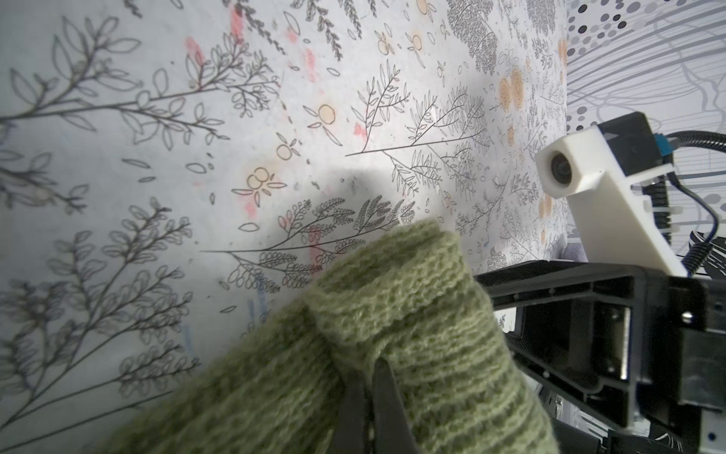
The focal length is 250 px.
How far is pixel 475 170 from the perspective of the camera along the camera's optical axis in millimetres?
215

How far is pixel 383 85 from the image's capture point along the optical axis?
13.8 centimetres

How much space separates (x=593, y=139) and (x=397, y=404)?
0.16 meters

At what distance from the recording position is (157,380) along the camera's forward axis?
0.08m

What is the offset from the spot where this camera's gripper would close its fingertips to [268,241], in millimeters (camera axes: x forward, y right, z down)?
(2, -38, -46)

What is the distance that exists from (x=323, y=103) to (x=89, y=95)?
73 millimetres

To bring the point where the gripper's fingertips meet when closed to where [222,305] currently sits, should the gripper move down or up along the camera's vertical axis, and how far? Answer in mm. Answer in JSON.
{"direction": "up", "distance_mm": 26}

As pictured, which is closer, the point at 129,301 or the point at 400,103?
the point at 129,301

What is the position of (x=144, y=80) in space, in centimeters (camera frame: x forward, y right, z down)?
(7.2, -6.3, -3.9)

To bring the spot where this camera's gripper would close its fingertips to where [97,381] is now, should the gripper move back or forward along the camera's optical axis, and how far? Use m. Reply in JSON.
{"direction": "back", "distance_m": 0.028}

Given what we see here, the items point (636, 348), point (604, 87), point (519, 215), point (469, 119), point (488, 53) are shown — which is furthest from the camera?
point (604, 87)

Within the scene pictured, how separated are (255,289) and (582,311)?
0.15 metres

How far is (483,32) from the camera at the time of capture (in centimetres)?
22.0

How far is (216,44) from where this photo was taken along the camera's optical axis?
84 millimetres

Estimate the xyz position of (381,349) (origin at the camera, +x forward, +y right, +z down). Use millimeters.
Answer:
(83, 5, 37)

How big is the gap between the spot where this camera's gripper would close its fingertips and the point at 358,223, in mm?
62

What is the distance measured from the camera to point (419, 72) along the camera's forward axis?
0.16 metres

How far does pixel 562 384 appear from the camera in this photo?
12.2cm

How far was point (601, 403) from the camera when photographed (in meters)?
0.11

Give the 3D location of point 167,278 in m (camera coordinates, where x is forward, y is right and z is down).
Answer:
(0.077, -0.060, 0.014)

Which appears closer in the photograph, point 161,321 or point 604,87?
point 161,321

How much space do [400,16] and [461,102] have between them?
0.08 metres

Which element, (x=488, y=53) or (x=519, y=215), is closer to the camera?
(x=488, y=53)

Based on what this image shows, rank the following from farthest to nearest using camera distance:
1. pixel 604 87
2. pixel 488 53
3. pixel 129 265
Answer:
pixel 604 87 → pixel 488 53 → pixel 129 265

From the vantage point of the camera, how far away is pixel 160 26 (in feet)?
0.24

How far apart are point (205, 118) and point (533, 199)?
36.6 centimetres
